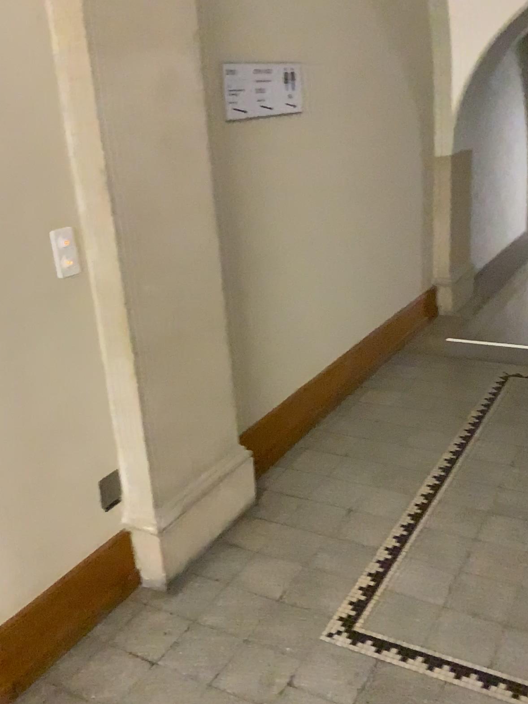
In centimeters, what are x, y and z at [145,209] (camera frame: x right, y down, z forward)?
(-37, -45, 225)

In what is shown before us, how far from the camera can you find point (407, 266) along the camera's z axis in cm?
473

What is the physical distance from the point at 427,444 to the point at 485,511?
1.99 ft

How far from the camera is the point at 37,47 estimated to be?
1966mm

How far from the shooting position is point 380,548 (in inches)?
103

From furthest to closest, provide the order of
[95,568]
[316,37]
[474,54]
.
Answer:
1. [474,54]
2. [316,37]
3. [95,568]

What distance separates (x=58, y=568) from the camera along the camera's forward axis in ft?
7.43

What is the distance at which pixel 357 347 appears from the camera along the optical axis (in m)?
4.12

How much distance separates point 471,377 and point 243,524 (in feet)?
6.09

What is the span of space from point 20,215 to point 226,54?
1210 mm

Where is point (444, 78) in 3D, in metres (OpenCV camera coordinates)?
(1.20, -1.83, 4.69)

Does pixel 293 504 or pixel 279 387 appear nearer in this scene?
pixel 293 504

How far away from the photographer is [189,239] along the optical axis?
247 cm

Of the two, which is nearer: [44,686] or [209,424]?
[44,686]

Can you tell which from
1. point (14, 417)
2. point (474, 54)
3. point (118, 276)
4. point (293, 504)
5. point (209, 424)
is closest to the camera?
point (14, 417)

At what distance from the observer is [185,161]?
2.39 metres

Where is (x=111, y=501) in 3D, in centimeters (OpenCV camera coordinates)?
(-52, 51, 244)

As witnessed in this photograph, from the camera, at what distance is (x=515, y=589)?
2.36 meters

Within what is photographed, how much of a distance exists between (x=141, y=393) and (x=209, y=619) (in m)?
0.77

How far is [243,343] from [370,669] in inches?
57.5

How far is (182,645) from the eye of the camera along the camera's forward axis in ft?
7.36

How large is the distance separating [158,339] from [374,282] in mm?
2179

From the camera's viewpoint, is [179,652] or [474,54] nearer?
[179,652]
